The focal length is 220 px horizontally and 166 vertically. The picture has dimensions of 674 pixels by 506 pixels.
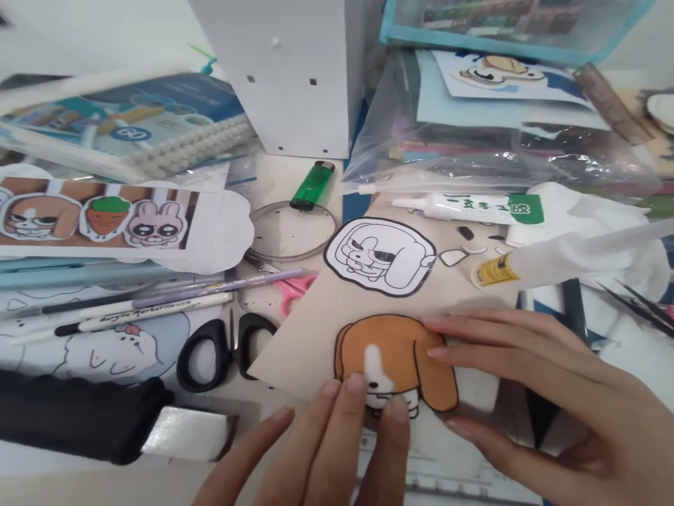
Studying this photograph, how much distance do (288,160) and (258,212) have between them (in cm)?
9.2

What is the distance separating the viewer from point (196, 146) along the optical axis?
0.648 ft

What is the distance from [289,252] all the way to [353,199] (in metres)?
0.090

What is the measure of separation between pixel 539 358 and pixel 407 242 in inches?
4.39

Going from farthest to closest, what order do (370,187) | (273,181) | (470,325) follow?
(273,181) > (370,187) > (470,325)

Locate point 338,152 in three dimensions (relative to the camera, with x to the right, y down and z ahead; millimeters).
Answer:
(2, -144, 236)

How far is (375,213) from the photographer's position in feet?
0.605

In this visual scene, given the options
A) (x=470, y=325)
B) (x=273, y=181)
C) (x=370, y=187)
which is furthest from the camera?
(x=273, y=181)

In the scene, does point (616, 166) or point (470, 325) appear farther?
point (616, 166)

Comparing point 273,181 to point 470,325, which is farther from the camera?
point 273,181

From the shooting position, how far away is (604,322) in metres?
0.155

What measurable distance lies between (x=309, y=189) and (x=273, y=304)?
13.6 centimetres

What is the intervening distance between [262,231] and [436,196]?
6.03 inches

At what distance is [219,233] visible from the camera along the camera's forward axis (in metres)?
0.169

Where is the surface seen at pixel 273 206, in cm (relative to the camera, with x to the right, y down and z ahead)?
(-6.0, -6.0, 21.8)

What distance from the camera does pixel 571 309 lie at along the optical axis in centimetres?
15.6

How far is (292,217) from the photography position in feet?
0.705

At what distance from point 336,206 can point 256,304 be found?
0.447 ft

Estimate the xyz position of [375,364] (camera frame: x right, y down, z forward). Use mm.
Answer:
(22, 84, 126)

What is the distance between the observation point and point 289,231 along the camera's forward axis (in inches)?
8.18

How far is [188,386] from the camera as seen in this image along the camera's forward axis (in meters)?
0.149

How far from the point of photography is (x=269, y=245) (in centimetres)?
20.0
